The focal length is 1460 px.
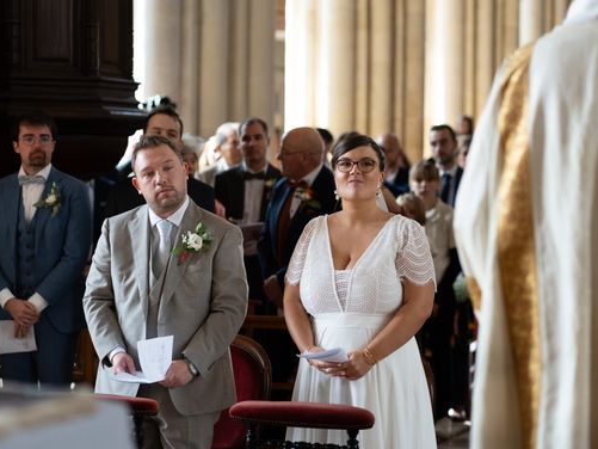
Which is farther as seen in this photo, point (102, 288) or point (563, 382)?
point (102, 288)

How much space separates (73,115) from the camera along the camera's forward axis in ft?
25.4

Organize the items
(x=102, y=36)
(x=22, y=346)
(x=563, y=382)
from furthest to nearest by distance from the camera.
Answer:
1. (x=102, y=36)
2. (x=22, y=346)
3. (x=563, y=382)

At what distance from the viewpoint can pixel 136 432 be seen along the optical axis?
523 centimetres

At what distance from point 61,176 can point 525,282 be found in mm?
3338

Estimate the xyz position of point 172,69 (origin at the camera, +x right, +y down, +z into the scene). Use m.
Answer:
(-1.12, -1.37, 12.95)

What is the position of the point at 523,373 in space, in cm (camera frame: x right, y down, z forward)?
(62, 41, 405)

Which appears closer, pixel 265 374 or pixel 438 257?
pixel 265 374

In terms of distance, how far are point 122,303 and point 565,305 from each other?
89.0 inches

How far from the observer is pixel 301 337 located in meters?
5.98

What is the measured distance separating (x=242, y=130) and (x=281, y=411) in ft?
14.8

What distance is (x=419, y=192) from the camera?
10139 millimetres

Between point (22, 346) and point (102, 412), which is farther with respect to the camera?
point (22, 346)

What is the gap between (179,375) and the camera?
552cm

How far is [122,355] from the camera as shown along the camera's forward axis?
18.2ft

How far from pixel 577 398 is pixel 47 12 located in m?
4.75

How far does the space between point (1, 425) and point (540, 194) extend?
7.98ft

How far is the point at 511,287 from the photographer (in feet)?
13.4

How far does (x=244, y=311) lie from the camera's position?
5722 mm

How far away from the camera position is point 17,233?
22.1ft

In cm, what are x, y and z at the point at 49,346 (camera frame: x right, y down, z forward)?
(-114, 56, 671)

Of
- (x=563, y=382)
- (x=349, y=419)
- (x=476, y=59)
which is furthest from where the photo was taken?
(x=476, y=59)

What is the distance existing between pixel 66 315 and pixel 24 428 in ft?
15.9
